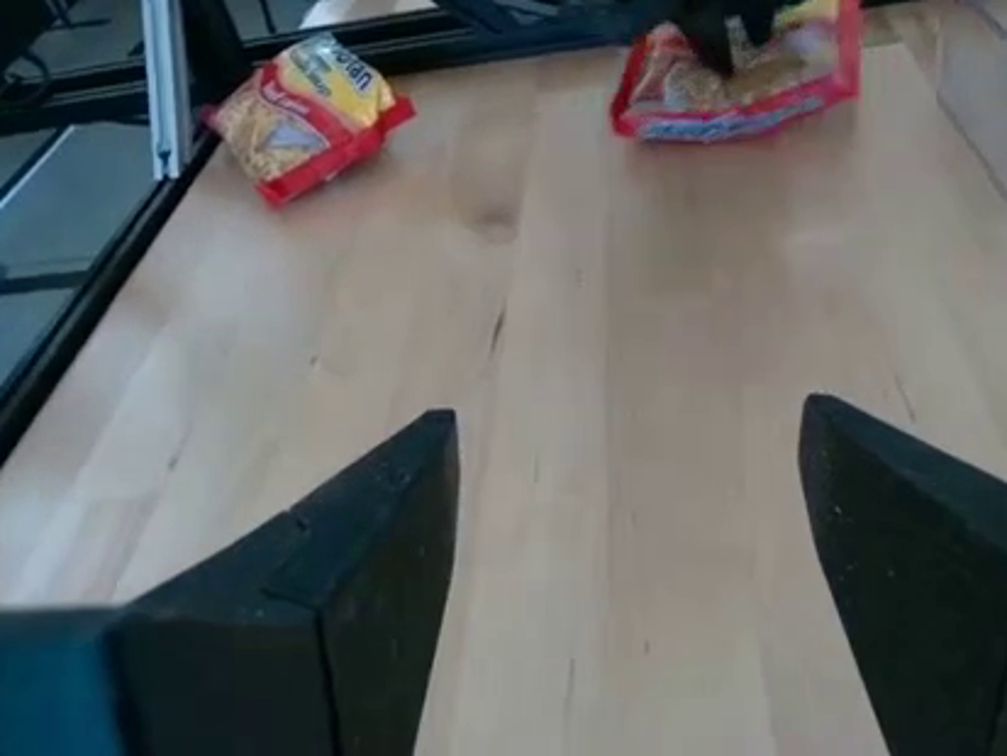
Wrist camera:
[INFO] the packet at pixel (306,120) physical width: 99 millimeters
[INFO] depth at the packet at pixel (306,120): 480 millimeters
